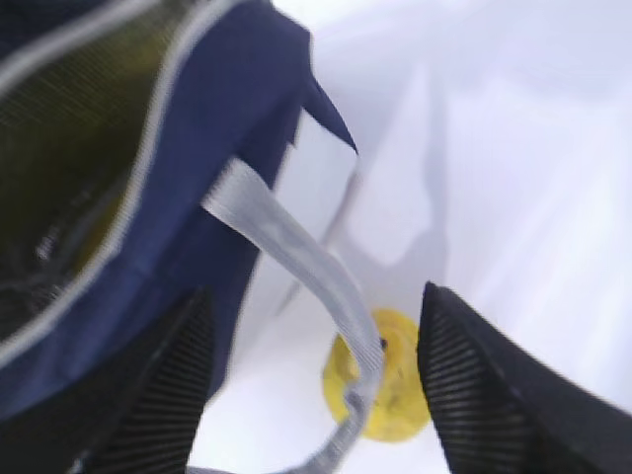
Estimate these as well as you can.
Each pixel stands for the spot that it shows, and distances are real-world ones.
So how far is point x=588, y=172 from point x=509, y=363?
approx 0.329 m
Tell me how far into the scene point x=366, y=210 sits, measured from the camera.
About 0.404 m from the camera.
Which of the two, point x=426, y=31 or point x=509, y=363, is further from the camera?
That's point x=426, y=31.
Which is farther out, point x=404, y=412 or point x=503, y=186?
Point x=503, y=186 lies farther out.
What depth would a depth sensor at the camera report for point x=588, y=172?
0.361 m from the camera.
